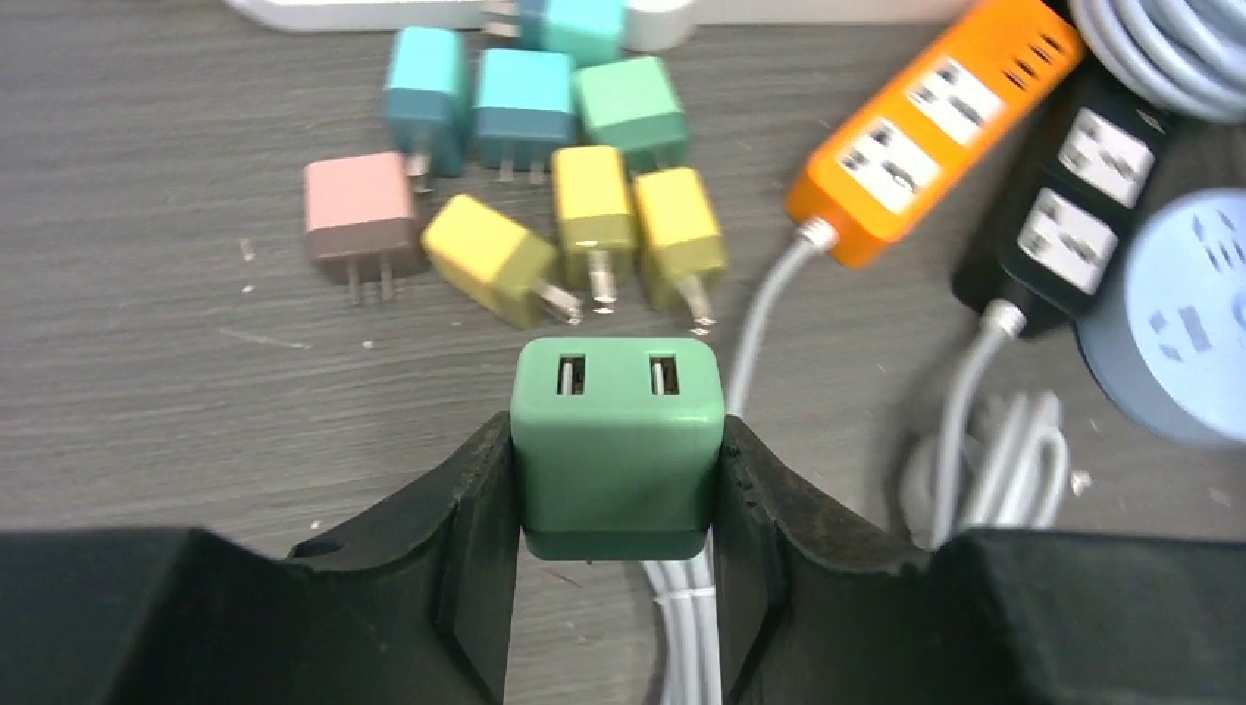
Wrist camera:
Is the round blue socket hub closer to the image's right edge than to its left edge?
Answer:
Yes
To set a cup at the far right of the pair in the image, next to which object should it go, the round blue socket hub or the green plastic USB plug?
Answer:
The round blue socket hub
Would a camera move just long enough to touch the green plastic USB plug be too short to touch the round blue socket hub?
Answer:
Yes
